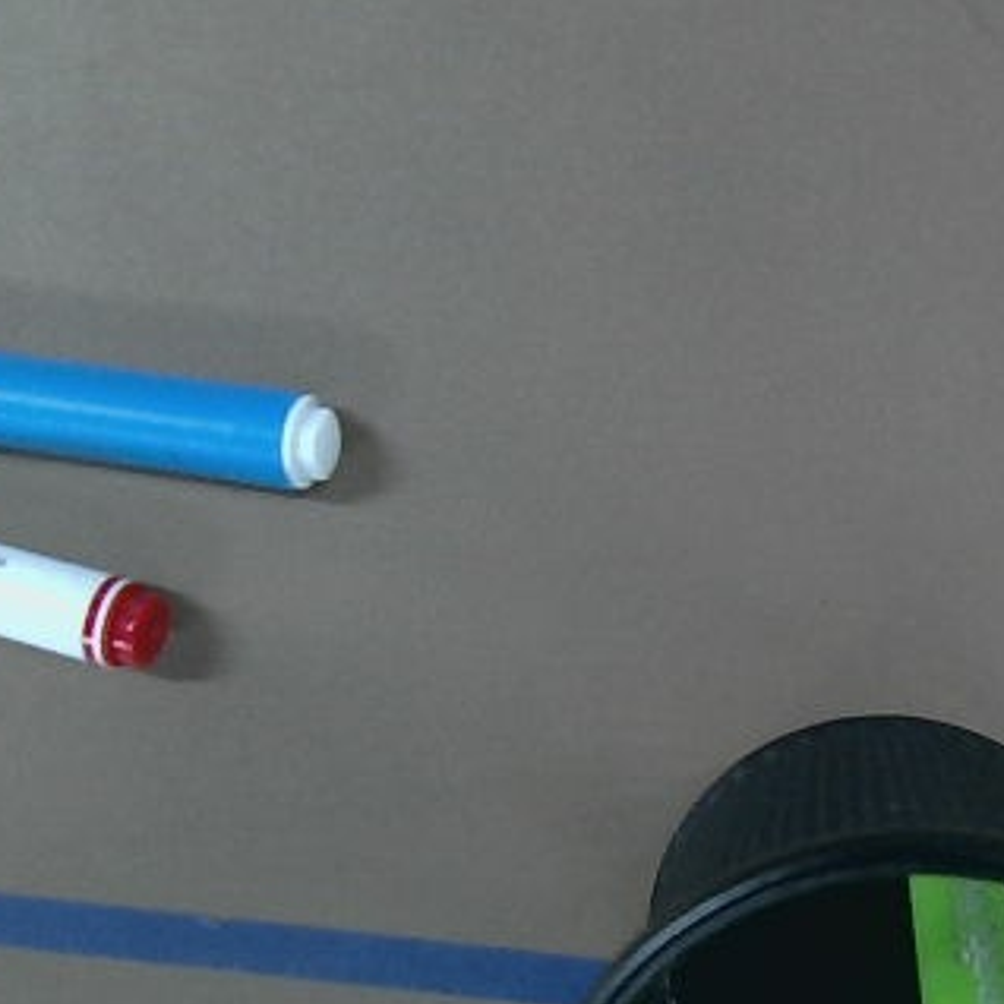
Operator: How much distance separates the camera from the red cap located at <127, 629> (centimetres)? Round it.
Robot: 24 cm
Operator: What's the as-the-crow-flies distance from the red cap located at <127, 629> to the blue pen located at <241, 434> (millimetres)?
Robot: 39 mm
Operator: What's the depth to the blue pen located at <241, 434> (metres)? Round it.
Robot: 0.24 m
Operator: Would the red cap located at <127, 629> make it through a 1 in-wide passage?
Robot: yes
